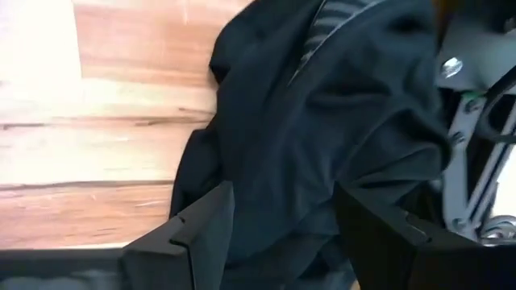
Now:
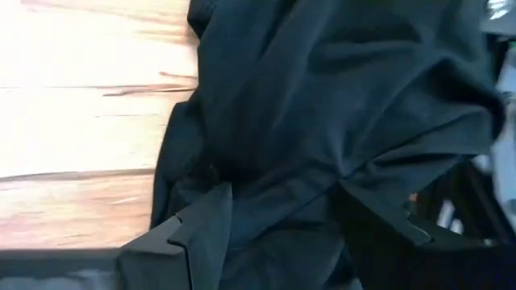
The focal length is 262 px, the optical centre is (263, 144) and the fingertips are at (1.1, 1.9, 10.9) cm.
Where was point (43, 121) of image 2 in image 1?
[88, 143]
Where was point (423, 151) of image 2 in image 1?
[389, 178]
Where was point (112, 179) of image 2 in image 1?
[138, 187]
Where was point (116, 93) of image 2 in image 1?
[145, 124]
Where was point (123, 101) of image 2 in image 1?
[150, 129]
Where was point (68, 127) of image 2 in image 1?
[107, 148]
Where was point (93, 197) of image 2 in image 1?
[122, 200]
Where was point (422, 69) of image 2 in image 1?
[390, 115]
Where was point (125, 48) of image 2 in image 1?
[153, 90]
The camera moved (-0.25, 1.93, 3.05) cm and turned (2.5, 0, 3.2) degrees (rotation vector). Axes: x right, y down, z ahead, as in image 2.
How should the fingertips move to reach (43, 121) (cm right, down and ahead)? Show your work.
Match in image 1: (88, 143)
Lens distortion: small
Without the rotation = (88, 143) rotated by (-2.5, 0, -3.2) degrees = (88, 164)
Parallax in x = 88 - 43 = 45 px
Pixels from centre = 88 - 263 = -175 px
Depth = (focal length * move right - pixels from centre * move ahead) / parallax = (262 * (-0.25) - (-175) * 3.05) / 45 = (-65.5 - (-533.75)) / 45 = 468.25 / 45 = 10.4 cm
Right of the camera = (x - centre x) * depth / focal length = (43 - 263) * 10.4 / 262 = -8.7 cm
Down from the camera = (y - centre y) * depth / focal length = (121 - 144) * 10.4 / 262 = -0.9 cm
From the fingertips = (right, down, depth) - fingertips = (-8.7, -0.9, 10.4) - (1.1, 1.9, 10.9) = (-9.8, -2.8, -0.5) cm
Between the fingers? no
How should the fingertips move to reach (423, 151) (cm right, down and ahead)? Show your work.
Match in image 1: (389, 178)
Lens distortion: small
Without the rotation = (389, 178) rotated by (-2.5, 0, -3.2) degrees = (392, 183)
Parallax in y = 183 - 151 = 32 px
Pixels from centre = 183 - 144 = 39 px
Depth = (focal length * move down - pixels from centre * move ahead) / parallax = (262 * 1.93 - 39 * 3.05) / 32 = (505.66 - 118.95) / 32 = 386.71 / 32 = 12.1 cm
Right of the camera = (x - centre x) * depth / focal length = (423 - 263) * 12.1 / 262 = 7.4 cm
Down from the camera = (y - centre y) * depth / focal length = (151 - 144) * 12.1 / 262 = 0.3 cm
From the fingertips = (right, down, depth) - fingertips = (7.4, 0.3, 12.1) - (1.1, 1.9, 10.9) = (6.3, -1.6, 1.2) cm
Between the fingers? no
